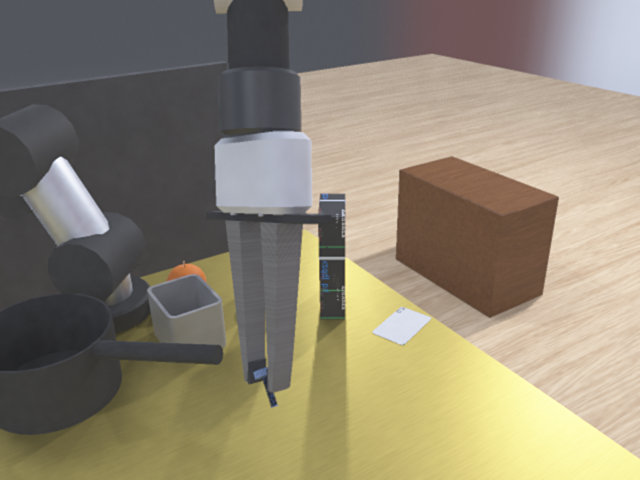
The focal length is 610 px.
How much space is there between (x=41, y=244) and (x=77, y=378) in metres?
0.667

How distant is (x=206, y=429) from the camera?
0.734 meters

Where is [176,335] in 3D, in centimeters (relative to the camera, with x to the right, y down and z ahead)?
(-19.4, 12.9, 82.7)

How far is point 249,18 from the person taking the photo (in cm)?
40.1

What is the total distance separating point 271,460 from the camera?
68.8cm

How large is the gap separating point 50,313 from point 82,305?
0.047 m

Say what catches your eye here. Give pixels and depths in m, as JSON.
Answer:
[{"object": "pot", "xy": [77, 376], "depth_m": 0.722}, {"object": "bin", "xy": [184, 301], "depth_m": 0.926}]

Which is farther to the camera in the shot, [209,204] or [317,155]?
[317,155]

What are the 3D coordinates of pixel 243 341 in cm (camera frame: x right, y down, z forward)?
(-5.6, 7.4, 44.8)

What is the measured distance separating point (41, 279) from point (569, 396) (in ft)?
4.800

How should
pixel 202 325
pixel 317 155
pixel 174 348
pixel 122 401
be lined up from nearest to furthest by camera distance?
1. pixel 174 348
2. pixel 122 401
3. pixel 202 325
4. pixel 317 155

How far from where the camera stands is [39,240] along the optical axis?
129.1 cm

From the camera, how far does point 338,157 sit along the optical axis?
3.742 meters

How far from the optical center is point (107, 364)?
0.764 m

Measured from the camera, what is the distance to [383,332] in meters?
0.903

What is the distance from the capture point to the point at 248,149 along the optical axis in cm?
41.0

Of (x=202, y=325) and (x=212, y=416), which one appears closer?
(x=212, y=416)

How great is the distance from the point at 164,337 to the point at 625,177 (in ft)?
10.381
